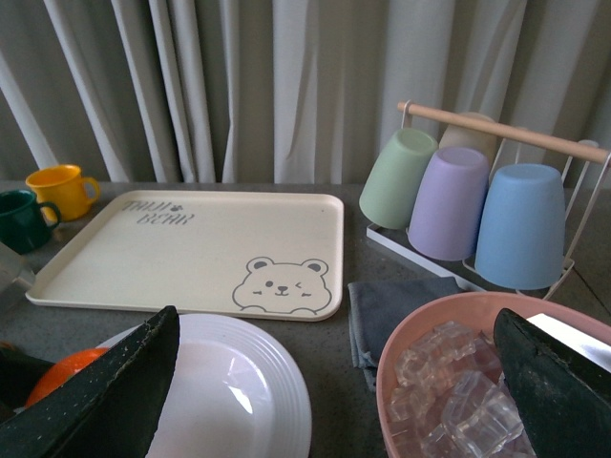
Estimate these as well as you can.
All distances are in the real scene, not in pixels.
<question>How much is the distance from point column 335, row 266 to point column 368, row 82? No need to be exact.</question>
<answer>About 30 centimeters.</answer>
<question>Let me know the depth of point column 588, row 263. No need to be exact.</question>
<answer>About 48 centimeters.</answer>
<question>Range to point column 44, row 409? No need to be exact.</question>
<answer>About 6 centimeters.</answer>
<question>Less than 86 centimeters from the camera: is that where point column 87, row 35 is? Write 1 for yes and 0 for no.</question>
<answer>1</answer>
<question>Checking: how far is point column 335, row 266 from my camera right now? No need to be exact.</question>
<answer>About 48 centimeters.</answer>
